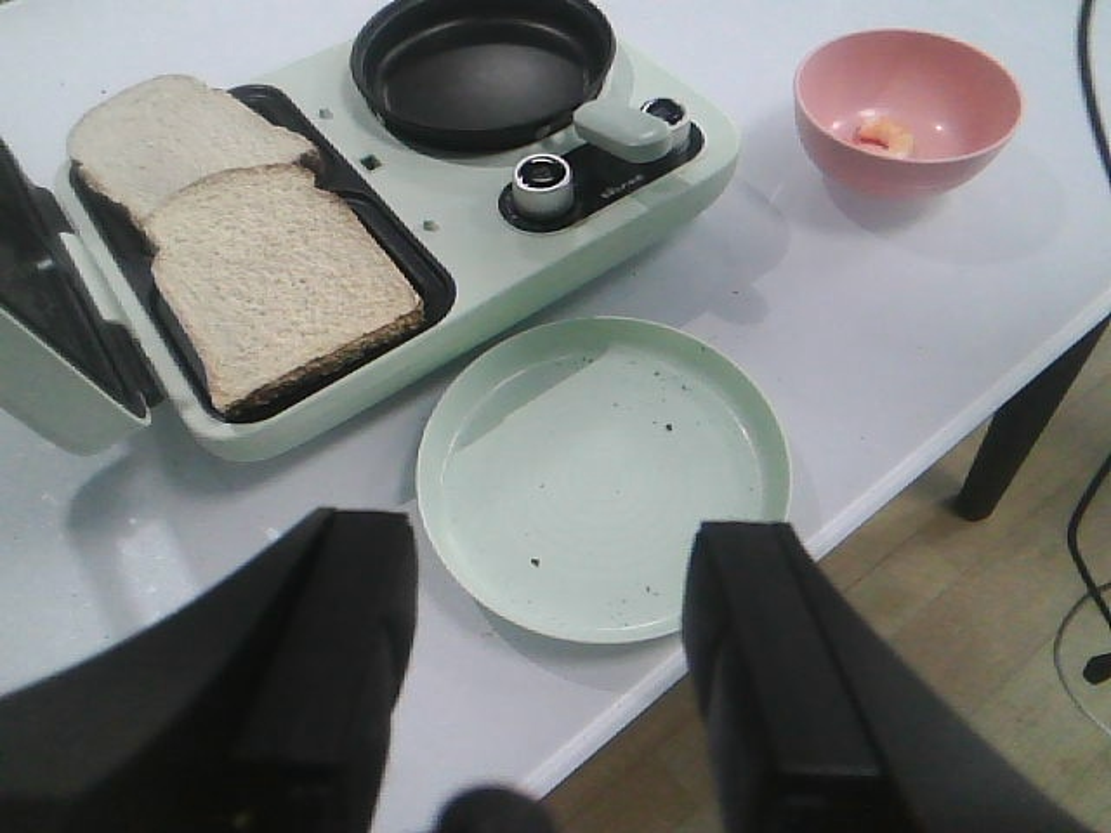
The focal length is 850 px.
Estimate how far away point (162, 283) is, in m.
0.42
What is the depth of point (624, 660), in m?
0.39
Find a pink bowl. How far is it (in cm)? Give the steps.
Location: (927, 85)
Opposite edges: (795, 113), (1019, 113)
Apparent span = 1019 - 795 = 224 px
Physical span ~ 13.5 cm
Depth = focal length * physical span / apparent span = 850 * 13.5 / 224 = 51.2 cm
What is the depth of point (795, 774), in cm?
7.3
